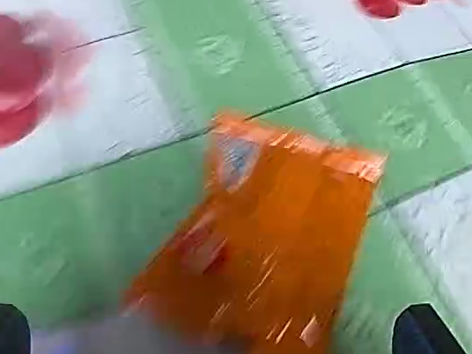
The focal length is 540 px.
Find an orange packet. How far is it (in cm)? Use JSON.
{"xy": [253, 271], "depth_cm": 16.8}
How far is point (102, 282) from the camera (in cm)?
18.2
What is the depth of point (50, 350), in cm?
16.7
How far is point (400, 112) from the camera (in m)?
0.22
